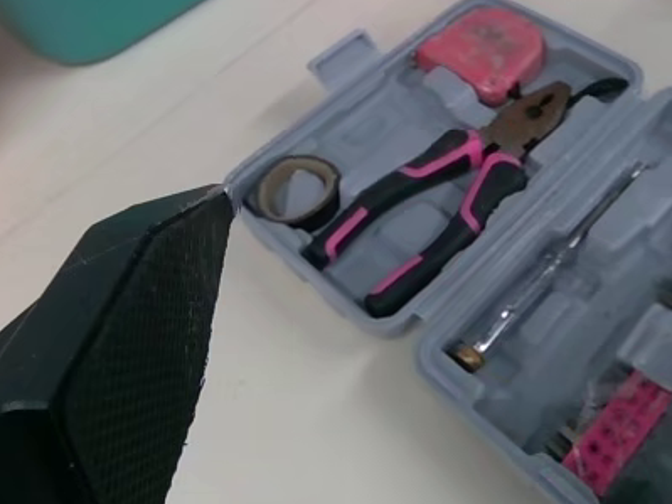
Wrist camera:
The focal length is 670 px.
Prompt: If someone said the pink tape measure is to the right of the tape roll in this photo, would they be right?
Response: yes

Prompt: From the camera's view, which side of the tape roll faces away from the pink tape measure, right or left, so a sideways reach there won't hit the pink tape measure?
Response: left

